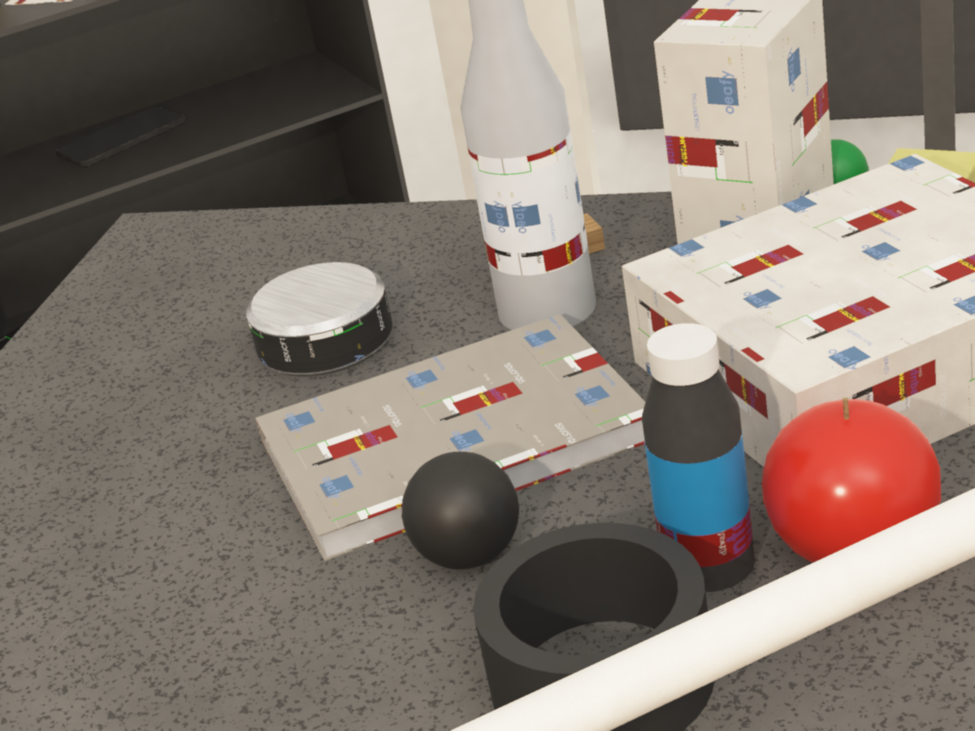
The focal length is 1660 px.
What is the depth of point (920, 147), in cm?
257.2
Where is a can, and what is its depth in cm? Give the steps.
Position in the image: (319, 319)
Endpoints: (252, 336), (388, 302)
Size in the image = sqrt((388 - 252)^2 + (336 - 302)^2) = 140 px
True size: about 8.3 cm
Depth = focal length * true size / size in the image = 1660 * 8.3 / 140 = 98.4 cm
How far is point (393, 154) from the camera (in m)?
2.028
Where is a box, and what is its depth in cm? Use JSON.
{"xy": [743, 109], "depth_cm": 93.1}
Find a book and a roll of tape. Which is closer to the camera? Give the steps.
Book: pixel (444, 405), depth: about 90.8 cm
Roll of tape: pixel (582, 594), depth: about 75.0 cm
Comparison: 75.0 < 90.8
Closer: roll of tape
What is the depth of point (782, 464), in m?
0.737
